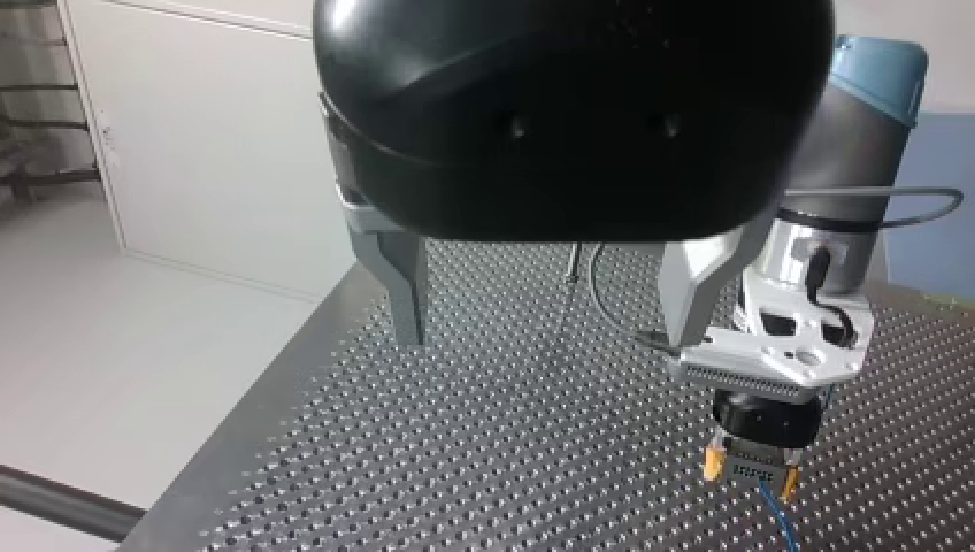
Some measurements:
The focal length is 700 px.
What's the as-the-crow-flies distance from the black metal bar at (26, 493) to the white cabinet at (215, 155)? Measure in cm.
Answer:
123.5
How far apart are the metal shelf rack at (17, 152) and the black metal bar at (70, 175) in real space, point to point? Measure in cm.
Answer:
16.0
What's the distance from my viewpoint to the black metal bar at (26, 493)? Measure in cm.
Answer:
56.7
